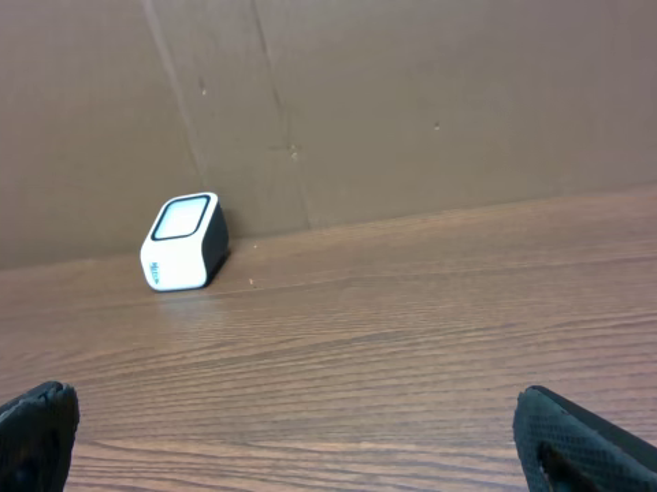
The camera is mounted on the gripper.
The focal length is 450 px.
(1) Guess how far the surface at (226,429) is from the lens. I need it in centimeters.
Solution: 34.3 cm
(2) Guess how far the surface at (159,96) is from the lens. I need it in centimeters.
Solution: 60.9 cm
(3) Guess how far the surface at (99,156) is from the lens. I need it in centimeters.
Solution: 67.1 cm
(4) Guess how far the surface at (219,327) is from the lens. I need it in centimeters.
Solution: 47.6 cm
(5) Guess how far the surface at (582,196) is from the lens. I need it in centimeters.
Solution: 57.8 cm
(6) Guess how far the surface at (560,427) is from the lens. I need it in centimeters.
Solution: 8.1 cm
